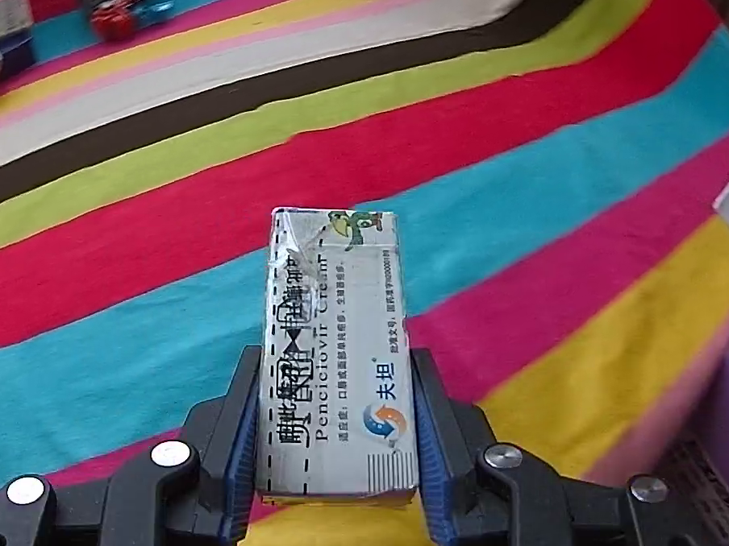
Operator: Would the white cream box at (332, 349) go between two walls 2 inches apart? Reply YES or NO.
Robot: YES
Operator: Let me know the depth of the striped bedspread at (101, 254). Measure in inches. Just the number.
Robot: 8.2
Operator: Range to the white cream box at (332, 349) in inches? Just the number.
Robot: 4.2
